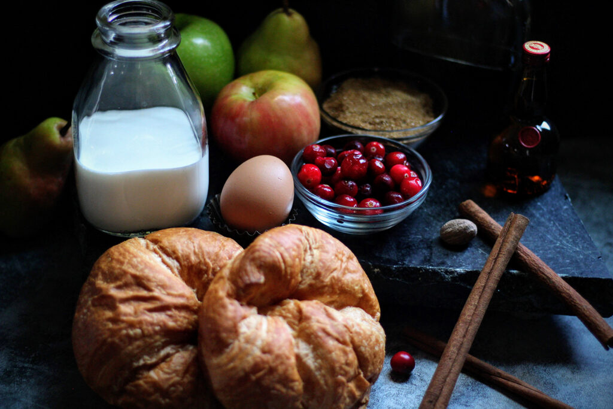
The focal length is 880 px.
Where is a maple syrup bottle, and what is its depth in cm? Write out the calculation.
Pixel: (527, 133)
Opposite edges: (518, 196), (539, 41)
Apparent span = sqrt((539 - 518)**2 + (196 - 41)**2) = 156 px
Actual span ~ 10.8 cm
Depth = focal length * actual span / apparent span = 880 * 10.8 / 156 = 60.9 cm
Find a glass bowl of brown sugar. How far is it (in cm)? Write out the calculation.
Pixel: (382, 104)
Opposite edges: (317, 97), (446, 110)
Apparent span = sqrt((446 - 317)**2 + (110 - 97)**2) = 130 px
Actual span ~ 9.7 cm
Depth = focal length * actual span / apparent span = 880 * 9.7 / 130 = 65.7 cm
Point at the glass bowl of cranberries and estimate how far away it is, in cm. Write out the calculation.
Pixel: (360, 181)
Opposite edges: (294, 179), (429, 185)
Apparent span = sqrt((429 - 294)**2 + (185 - 179)**2) = 135 px
Actual span ~ 8.9 cm
Depth = focal length * actual span / apparent span = 880 * 8.9 / 135 = 58.0 cm
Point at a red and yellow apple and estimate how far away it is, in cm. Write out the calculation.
Pixel: (264, 117)
Opposite edges: (211, 124), (318, 109)
Apparent span = sqrt((318 - 211)**2 + (124 - 109)**2) = 108 px
Actual span ~ 7.5 cm
Depth = focal length * actual span / apparent span = 880 * 7.5 / 108 = 61.1 cm
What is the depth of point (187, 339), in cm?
48.7
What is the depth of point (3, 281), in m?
0.583
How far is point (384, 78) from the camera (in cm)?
69.5
